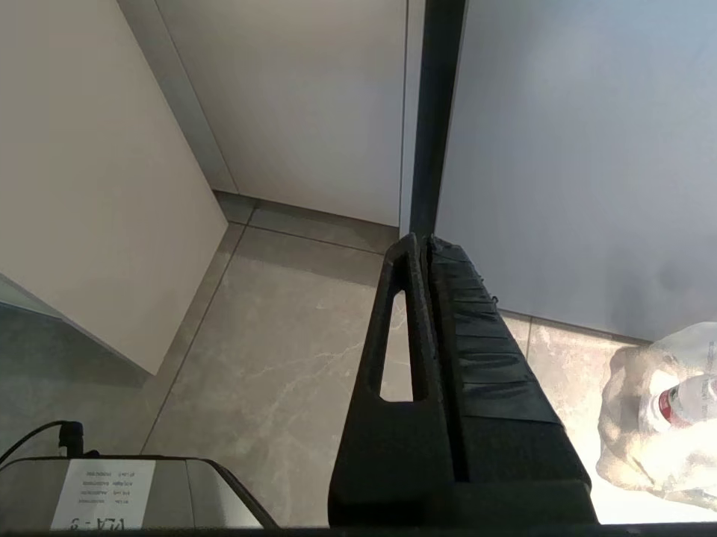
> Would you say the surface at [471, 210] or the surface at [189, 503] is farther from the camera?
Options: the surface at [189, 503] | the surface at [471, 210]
the surface at [471, 210]
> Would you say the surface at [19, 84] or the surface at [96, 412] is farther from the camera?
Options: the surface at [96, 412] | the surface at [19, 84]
the surface at [96, 412]
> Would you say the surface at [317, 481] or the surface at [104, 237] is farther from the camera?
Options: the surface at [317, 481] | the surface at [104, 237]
the surface at [317, 481]
